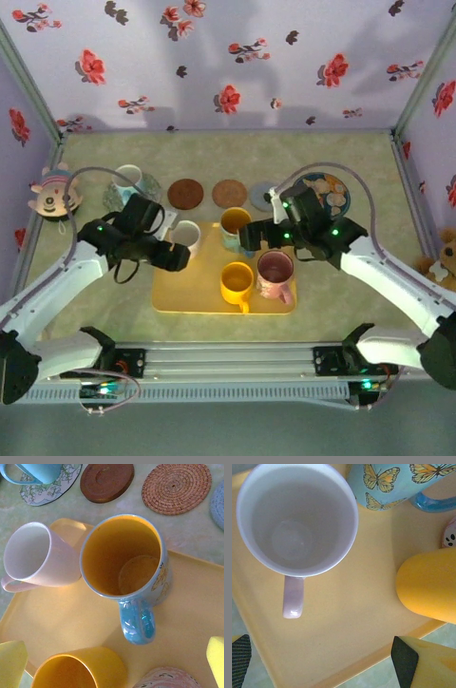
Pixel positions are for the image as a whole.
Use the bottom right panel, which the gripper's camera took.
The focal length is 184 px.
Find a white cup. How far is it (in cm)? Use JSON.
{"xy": [297, 517], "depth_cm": 19.6}
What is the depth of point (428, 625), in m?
0.25
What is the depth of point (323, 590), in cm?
22.8
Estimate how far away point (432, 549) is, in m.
0.26
